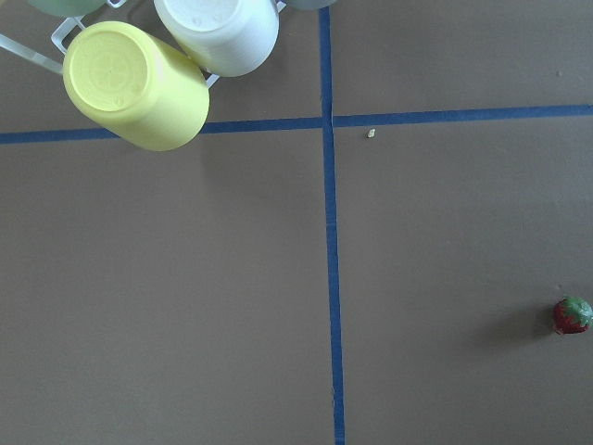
### Need depth of point <516, 44> from the camera.
A) 37.8 cm
B) 19.0 cm
C) 75.5 cm
A

### Which of point <252, 58> and point <27, 205> is at the front, depth-wise?
A) point <252, 58>
B) point <27, 205>
A

### What is the Euclidean distance between point <329, 115> and point <516, 44>?
A) 8.5 cm
B) 4.1 cm
C) 17.5 cm
D) 36.2 cm
C

### Point <441, 182>: more than 80 cm from the lens or not?
A) Yes
B) No
B

### i need the depth for point <226, 318>
A) 9.5 cm
B) 40.7 cm
C) 19.6 cm
D) 84.4 cm
B

### I want to know how far point <329, 115> is from the camera.
A) 71.2 cm
B) 21.3 cm
C) 11.6 cm
D) 38.9 cm
D

### how far between point <352, 308> and point <441, 182>
A) 14.1 cm
B) 24.3 cm
A

### What's the depth of point <352, 308> in this frame?
A) 18.5 cm
B) 87.7 cm
C) 40.2 cm
C

